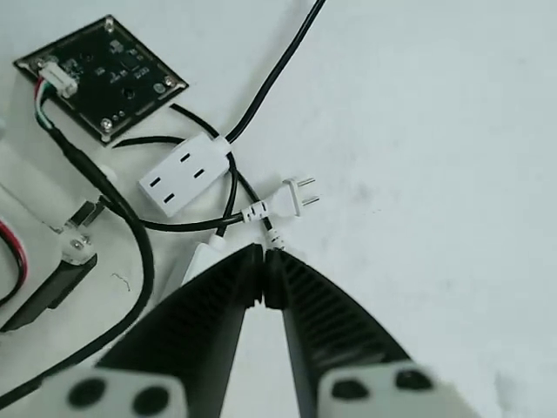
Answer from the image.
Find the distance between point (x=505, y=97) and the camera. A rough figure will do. Roughly 28 centimetres from the viewpoint.
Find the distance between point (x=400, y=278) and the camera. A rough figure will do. Roughly 25 centimetres from the viewpoint.
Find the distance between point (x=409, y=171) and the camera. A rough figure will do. Roughly 26 centimetres from the viewpoint.
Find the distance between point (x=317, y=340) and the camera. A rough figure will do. Roughly 9 centimetres from the viewpoint.
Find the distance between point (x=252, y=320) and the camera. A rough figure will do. Roughly 24 centimetres from the viewpoint.
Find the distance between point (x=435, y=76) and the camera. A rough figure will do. Roughly 28 centimetres from the viewpoint.
